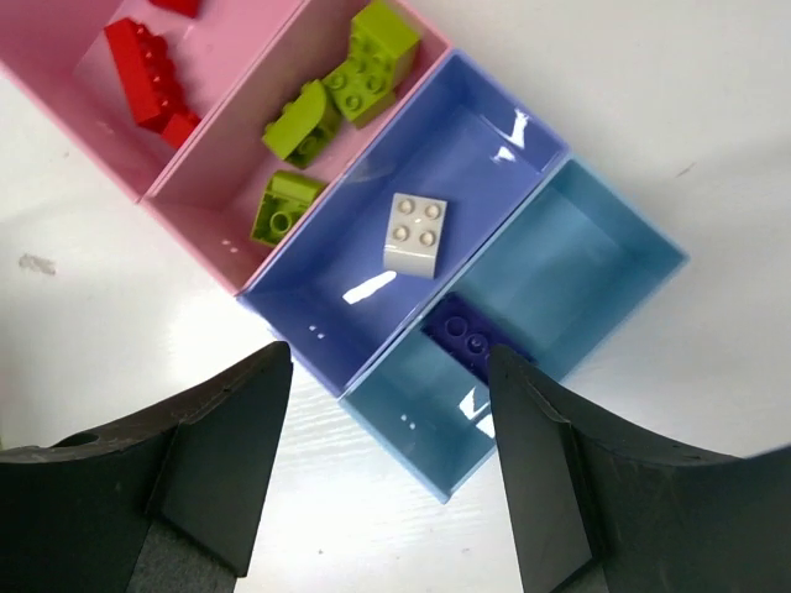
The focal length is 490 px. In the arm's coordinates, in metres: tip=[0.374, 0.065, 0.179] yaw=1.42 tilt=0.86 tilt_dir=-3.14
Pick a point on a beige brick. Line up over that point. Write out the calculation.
Beige brick: at (414, 236)
Spot straight below the gripper: (440, 320)
Gap right in the image ~ -0.015 m
Gap up in the image ~ 0.050 m
Image right, in the arm's axes = (cos(yaw), sin(yaw)) = (cos(1.42), sin(1.42)) = (0.150, 0.989)
Image up, in the arm's axes = (-sin(yaw), cos(yaw)) = (-0.989, 0.150)
Move = gap right * image right + gap up * image up = -0.015 * (0.150, 0.989) + 0.050 * (-0.989, 0.150) = (-0.052, -0.007) m
Target = tip + move = (0.374, 0.065) + (-0.052, -0.007) = (0.322, 0.058) m
Distance to move = sqrt((-0.052)**2 + (-0.007)**2) = 0.052 m
Lined up before moving (within 0.02 m)? 0.052 >= 0.02, so no
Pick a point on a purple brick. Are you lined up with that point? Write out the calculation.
Purple brick: at (476, 342)
Spot straight below the gripper: (440, 320)
Gap right in the image ~ 0.022 m
Gap up in the image ~ -0.014 m
Image right, in the arm's axes = (cos(yaw), sin(yaw)) = (cos(1.42), sin(1.42)) = (0.150, 0.989)
Image up, in the arm's axes = (-sin(yaw), cos(yaw)) = (-0.989, 0.150)
Move = gap right * image right + gap up * image up = 0.022 * (0.150, 0.989) + (-0.014) * (-0.989, 0.150) = (0.017, 0.020) m
Target = tip + move = (0.374, 0.065) + (0.017, 0.020) = (0.391, 0.085) m
Distance to move = sqrt(0.017**2 + 0.020**2) = 0.026 m
Lined up (within 0.02 m)? 0.026 >= 0.02, so no
